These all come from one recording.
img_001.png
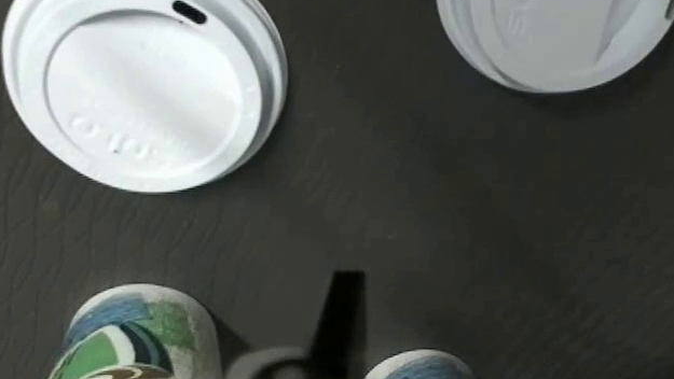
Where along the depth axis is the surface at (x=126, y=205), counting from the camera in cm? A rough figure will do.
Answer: 32 cm, roughly.
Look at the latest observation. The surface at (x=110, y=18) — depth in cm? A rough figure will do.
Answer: 26 cm, roughly.
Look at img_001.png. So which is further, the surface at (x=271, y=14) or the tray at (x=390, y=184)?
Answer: the tray at (x=390, y=184)
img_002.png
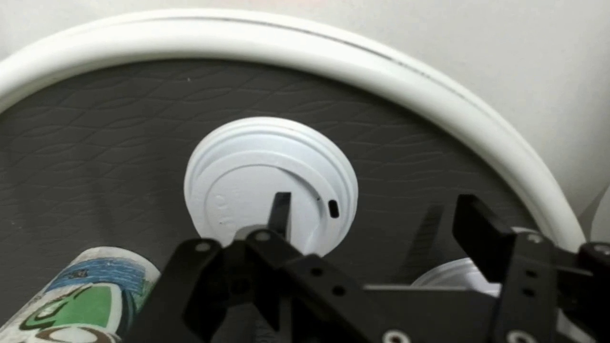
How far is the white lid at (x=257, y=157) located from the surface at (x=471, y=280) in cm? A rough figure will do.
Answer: It's about 14 cm.
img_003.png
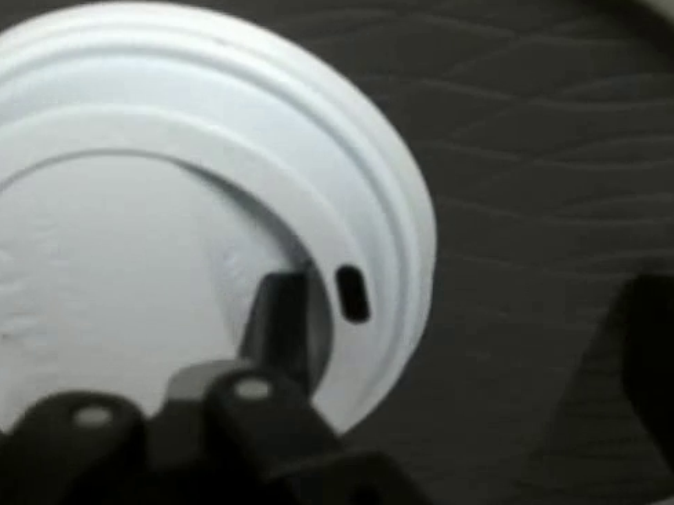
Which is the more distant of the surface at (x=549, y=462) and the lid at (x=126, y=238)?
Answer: The surface at (x=549, y=462), by depth.
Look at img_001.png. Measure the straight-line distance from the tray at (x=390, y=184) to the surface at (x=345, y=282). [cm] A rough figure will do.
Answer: I'd say 18 cm.
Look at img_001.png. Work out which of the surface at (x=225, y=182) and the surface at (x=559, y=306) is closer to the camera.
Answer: The surface at (x=225, y=182), I think.
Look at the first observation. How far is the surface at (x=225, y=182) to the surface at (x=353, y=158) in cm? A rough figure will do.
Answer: Best guess: 5 cm.
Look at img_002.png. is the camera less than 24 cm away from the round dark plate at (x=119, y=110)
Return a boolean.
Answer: True
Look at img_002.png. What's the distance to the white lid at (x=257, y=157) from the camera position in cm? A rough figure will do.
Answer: Roughly 16 cm from the viewpoint.
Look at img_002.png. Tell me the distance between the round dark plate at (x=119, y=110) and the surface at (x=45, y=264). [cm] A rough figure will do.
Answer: About 14 cm.
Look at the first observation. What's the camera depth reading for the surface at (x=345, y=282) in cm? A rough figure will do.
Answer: Close to 15 cm.
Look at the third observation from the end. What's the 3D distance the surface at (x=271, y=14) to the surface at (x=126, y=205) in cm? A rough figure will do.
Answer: It comes to 10 cm.
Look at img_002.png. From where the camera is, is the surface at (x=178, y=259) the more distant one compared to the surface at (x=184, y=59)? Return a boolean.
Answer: False
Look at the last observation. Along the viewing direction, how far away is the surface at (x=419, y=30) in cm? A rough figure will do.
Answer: The camera is 15 cm from the surface at (x=419, y=30).
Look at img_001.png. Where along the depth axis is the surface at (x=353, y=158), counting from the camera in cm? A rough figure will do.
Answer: That's 32 cm.
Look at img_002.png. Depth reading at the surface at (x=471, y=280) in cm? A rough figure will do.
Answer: It's about 20 cm away.
